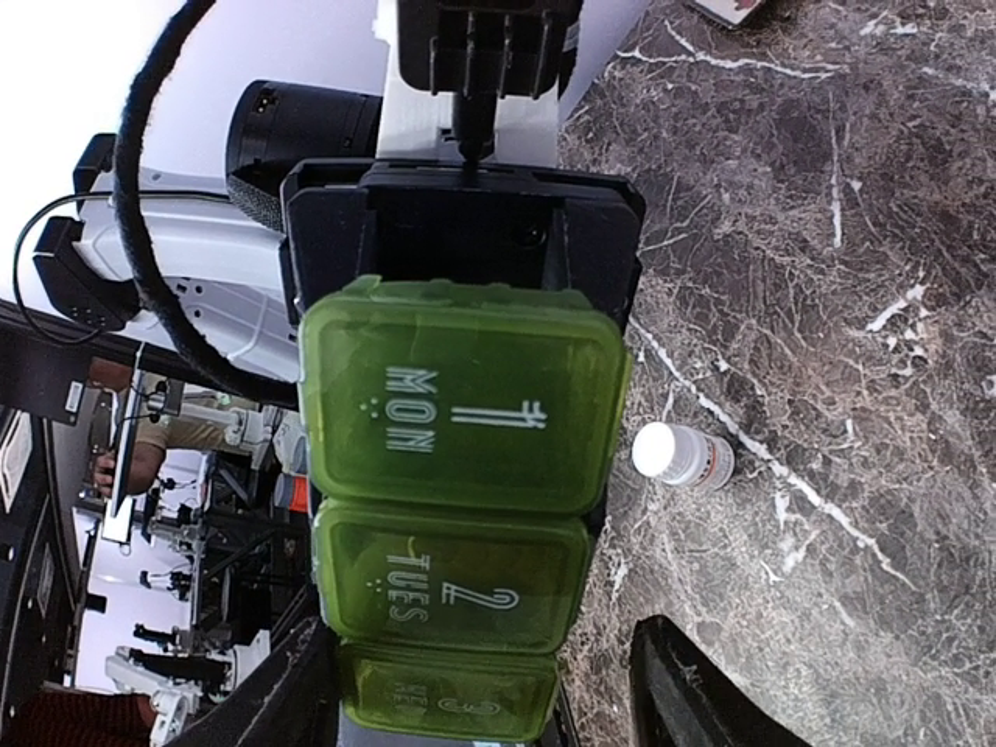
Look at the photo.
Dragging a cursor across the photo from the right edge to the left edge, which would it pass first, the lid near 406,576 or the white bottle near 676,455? the white bottle
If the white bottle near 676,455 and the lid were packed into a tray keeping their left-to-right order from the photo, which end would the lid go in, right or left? left
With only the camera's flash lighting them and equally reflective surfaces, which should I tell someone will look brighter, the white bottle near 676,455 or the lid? the lid
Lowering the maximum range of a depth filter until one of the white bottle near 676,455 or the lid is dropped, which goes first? the white bottle
